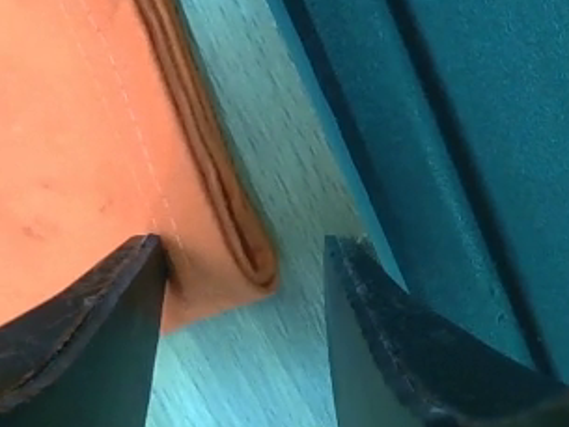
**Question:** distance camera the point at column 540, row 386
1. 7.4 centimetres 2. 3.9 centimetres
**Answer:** 1

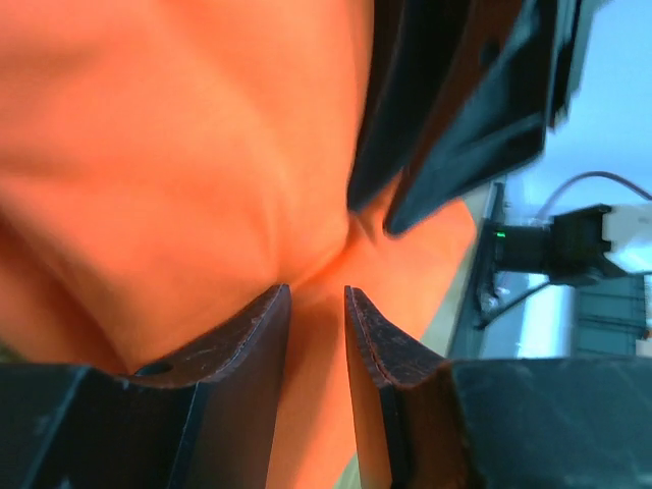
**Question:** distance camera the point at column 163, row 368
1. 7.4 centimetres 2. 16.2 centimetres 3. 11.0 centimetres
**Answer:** 1

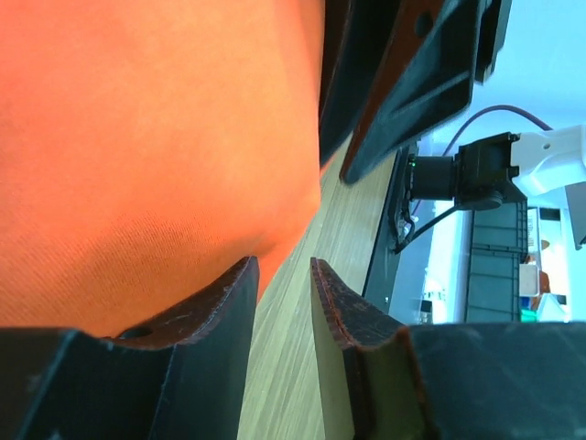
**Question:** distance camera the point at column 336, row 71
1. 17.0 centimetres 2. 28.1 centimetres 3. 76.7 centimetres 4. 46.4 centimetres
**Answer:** 1

